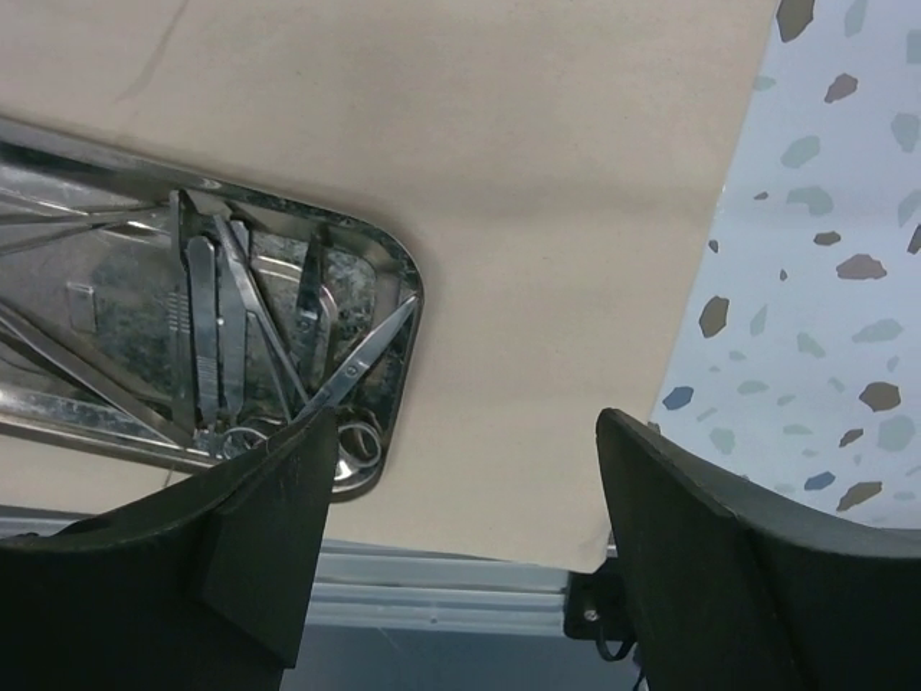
Approach-axis distance from fingertips to the beige cloth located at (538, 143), please. A rough figure will do. The beige cloth is 11 centimeters ahead.
Tell me if the tool tip is pointed at the beige cloth with no more than 5 centimeters of miss. Return a boolean. true
